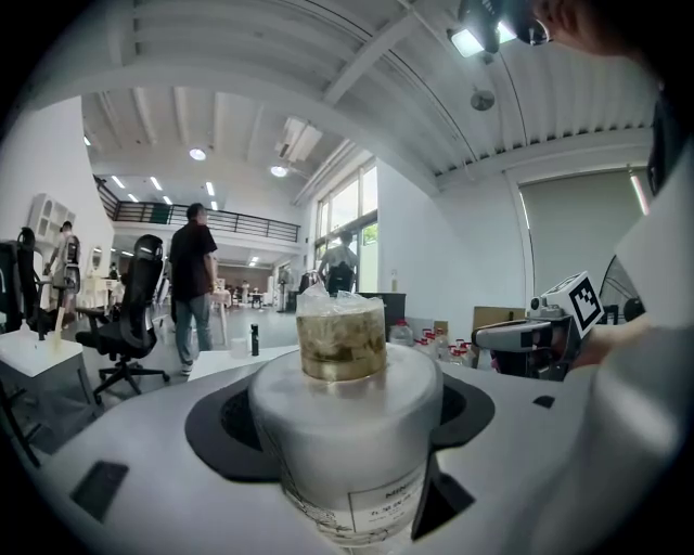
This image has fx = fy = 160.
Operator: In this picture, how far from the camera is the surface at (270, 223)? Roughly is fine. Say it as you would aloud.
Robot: Six hundred thirty-eight centimetres
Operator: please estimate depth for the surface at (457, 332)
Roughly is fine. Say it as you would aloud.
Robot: One hundred eighty-seven centimetres
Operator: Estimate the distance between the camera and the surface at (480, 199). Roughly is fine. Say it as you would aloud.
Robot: One hundred sixty-four centimetres
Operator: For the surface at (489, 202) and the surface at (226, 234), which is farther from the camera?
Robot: The surface at (226, 234)
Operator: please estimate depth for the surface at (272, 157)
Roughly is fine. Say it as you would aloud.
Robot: Five hundred twenty-two centimetres
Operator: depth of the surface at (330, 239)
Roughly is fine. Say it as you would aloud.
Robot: Five hundred twenty-five centimetres
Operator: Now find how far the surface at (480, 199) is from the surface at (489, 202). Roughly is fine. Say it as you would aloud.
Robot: Twelve centimetres
